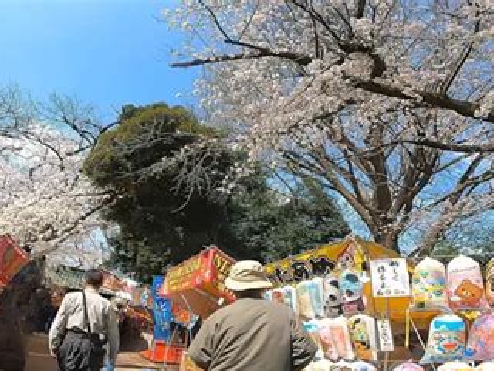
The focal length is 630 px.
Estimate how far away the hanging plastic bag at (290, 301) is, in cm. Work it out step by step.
Endpoints: (293, 286), (297, 314)
Physical size ~ 35.6 cm
Apparent size = sqrt((297 - 293)**2 + (314 - 286)**2) = 28 px
Depth = focal length * physical size / apparent size = 630 * 35.6 / 28 = 801.0 cm
